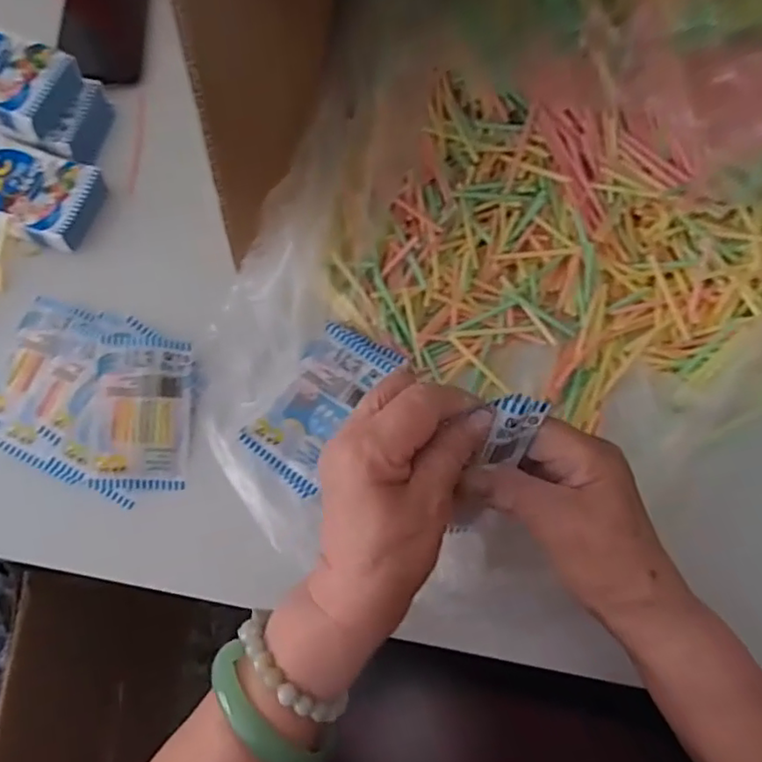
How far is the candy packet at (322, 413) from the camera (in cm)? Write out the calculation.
Opposite edges: (364, 334), (274, 473)
Real size ≈ 11.3 cm
Size in pixels = sqrt((364 - 274)^2 + (473 - 334)^2) = 166 px
Focal length ≈ 590 px
Distance from the camera = focal length * real size / size in pixels = 590 * 11.3 / 166 = 40.2 cm
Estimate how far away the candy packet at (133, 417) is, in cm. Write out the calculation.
Opposite edges: (141, 347), (141, 483)
Real size ≈ 9.4 cm
Size in pixels = 483 - 347 = 136 px
Distance from the camera = focal length * real size / size in pixels = 590 * 9.4 / 136 = 40.8 cm
